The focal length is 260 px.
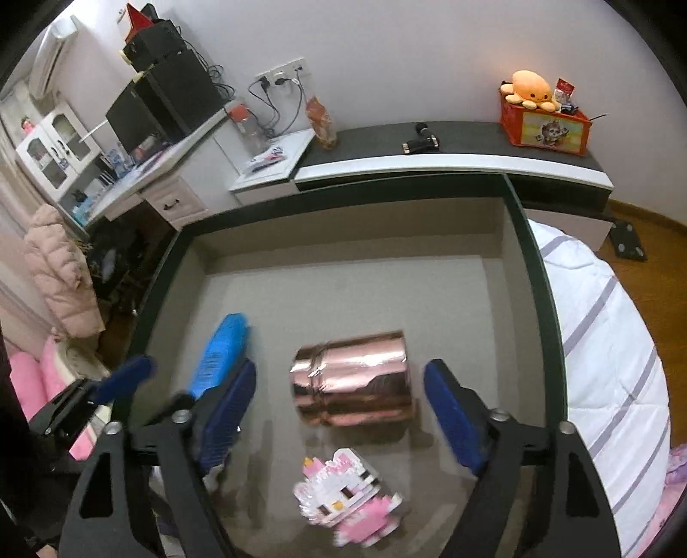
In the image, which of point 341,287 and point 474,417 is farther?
point 341,287

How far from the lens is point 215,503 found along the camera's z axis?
5.12 inches

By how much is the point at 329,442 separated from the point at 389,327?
0.080 meters

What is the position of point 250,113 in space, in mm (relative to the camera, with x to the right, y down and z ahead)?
(-391, -804, 933)

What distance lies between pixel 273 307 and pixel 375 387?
0.396 ft

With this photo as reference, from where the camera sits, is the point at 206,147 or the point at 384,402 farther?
the point at 206,147

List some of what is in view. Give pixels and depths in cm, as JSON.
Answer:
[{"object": "big dark-rimmed storage box", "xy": [537, 274], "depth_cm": 9.9}, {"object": "rose-gold metal cup", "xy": [354, 380], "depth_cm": 10.9}]

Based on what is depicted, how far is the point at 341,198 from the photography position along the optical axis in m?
0.176

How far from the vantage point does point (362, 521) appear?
0.298 feet

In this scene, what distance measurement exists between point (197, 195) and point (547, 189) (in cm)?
121.5

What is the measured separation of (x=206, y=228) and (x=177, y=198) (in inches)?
33.57

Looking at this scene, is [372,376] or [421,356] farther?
[421,356]

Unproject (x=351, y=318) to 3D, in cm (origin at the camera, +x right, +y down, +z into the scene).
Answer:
(0.9, 1.6, 17.6)

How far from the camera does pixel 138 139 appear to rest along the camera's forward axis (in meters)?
0.970

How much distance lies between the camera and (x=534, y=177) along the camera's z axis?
58.7 cm

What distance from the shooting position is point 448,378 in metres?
0.091

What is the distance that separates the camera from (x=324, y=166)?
2.866 ft

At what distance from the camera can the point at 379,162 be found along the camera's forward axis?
0.784 metres
